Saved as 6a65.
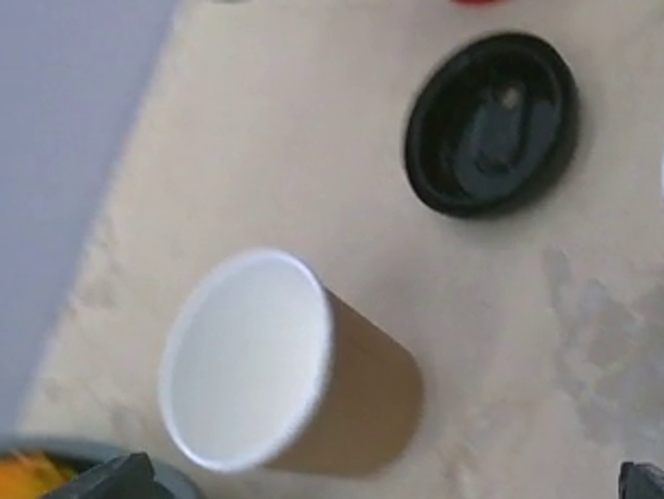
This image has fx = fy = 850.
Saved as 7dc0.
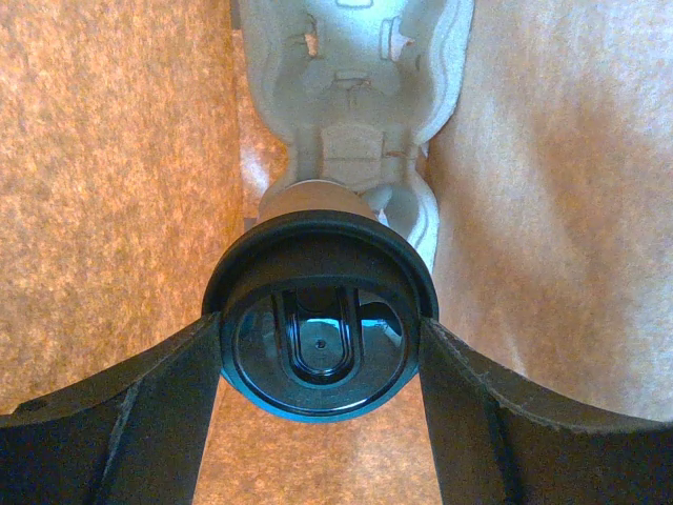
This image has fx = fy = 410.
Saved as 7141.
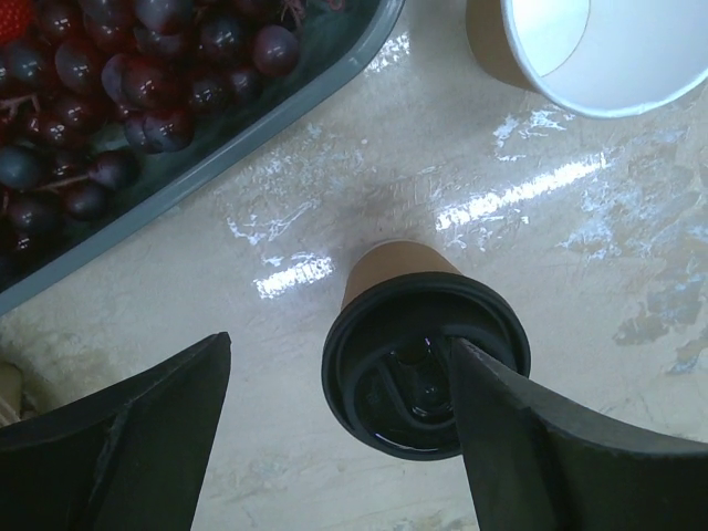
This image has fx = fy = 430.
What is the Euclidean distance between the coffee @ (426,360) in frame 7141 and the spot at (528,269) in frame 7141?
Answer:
approximately 13.5 centimetres
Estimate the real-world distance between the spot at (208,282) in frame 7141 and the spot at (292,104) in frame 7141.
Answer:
approximately 13.8 centimetres
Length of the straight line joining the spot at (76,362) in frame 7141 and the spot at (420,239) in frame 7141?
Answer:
approximately 23.7 centimetres
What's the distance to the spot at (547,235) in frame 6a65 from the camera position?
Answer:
approximately 37.0 centimetres
